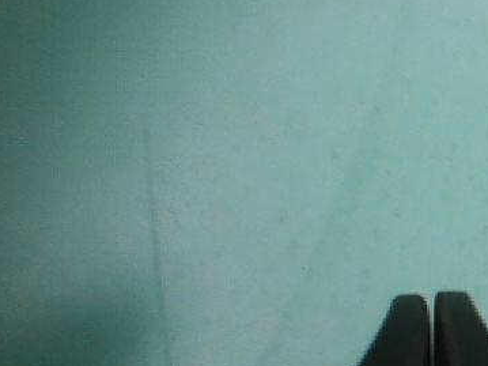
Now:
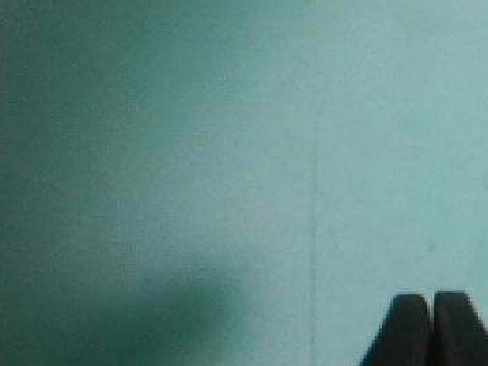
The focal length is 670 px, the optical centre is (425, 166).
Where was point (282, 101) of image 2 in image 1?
[103, 88]
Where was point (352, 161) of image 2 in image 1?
[187, 142]
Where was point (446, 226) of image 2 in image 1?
[294, 198]
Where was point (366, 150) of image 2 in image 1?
[201, 130]
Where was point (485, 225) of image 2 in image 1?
[336, 193]
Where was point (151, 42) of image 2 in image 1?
out of view
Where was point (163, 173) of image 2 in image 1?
out of view
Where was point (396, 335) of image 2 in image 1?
on the gripper
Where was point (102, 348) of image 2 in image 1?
out of view
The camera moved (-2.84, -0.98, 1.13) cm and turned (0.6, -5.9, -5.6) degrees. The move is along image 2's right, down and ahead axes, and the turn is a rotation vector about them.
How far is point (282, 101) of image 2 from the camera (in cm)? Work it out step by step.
In image 1: (103, 88)
Lens distortion: small
Without the rotation = (103, 88) rotated by (-0.6, 5.9, 5.6) degrees = (193, 72)
Disparity in x = 193 − 282 = -89 px
Pixels from centre = 193 − 425 = -232 px
Depth = (focal length × move right − pixels from centre × move ahead) ÷ disparity = (670 × (-2.84) − (-232) × 1.13) ÷ (-89) = (-1902.8 − (-262.16)) ÷ (-89) = -1640.64 ÷ (-89) = 18.4 cm
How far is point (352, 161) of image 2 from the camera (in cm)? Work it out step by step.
In image 1: (187, 142)
Lens distortion: small
Without the rotation = (187, 142) rotated by (-0.6, 5.9, 5.6) degrees = (265, 131)
Disparity in x = 265 − 352 = -87 px
Pixels from centre = 265 − 425 = -160 px
Depth = (focal length × move right − pixels from centre × move ahead) ÷ disparity = (670 × (-2.84) − (-160) × 1.13) ÷ (-87) = (-1902.8 − (-180.8)) ÷ (-87) = -1722 ÷ (-87) = 19.8 cm
